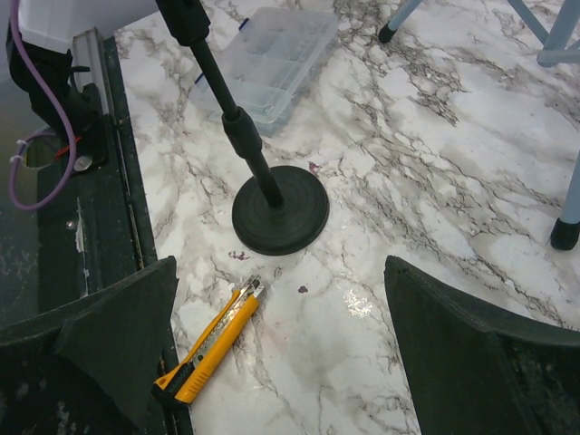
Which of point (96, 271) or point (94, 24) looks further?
point (94, 24)

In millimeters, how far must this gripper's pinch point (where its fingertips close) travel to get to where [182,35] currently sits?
154

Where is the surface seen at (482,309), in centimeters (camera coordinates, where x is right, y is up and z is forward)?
(4.7, -2.2, 8.8)

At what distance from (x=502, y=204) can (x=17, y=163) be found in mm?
671

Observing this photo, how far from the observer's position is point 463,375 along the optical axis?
8.0 cm

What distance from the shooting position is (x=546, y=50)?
14.44 inches

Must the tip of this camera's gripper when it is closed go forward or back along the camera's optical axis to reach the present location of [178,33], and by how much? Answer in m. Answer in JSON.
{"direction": "forward", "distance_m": 0.059}

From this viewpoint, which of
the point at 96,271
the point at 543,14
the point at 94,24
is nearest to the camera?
the point at 96,271

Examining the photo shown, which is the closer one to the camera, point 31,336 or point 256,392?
point 31,336

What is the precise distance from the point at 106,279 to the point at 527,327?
43.1 cm

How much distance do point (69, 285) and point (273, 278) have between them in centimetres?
24.9

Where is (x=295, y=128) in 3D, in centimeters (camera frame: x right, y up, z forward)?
(0.4, 11.9, 46.0)

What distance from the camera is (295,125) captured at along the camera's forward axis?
0.463m

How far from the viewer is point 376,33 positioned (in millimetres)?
517

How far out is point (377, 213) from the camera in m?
0.376

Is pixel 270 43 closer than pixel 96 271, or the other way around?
pixel 96 271

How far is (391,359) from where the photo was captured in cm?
30.5

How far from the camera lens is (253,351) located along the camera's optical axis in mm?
335

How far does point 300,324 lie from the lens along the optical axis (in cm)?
33.7

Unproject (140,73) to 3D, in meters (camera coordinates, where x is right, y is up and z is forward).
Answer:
(-0.261, 0.250, 0.602)

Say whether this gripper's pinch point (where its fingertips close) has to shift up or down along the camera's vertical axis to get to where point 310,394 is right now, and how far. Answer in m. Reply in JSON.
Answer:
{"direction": "down", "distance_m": 0.132}

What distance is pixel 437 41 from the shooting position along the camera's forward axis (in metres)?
0.482

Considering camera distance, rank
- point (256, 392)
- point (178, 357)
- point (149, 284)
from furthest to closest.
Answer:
point (178, 357) → point (256, 392) → point (149, 284)

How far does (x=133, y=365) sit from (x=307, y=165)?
34.3 centimetres

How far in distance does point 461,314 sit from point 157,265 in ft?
0.347

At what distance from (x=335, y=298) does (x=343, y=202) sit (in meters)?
0.108

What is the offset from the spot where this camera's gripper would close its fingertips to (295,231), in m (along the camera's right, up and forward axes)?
(0.009, 0.008, 0.223)
